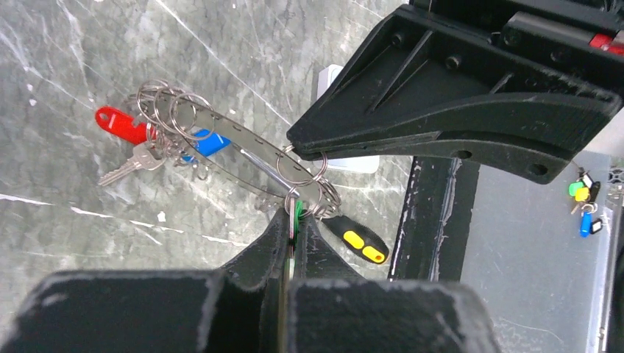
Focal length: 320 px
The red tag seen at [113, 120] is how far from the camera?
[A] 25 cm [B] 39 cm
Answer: [A] 25 cm
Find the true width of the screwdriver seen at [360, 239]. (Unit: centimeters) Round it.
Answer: 3 cm.
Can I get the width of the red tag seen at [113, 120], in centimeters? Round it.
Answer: 2 cm.
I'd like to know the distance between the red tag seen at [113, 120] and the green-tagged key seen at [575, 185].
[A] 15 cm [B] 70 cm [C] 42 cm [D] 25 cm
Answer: [B] 70 cm
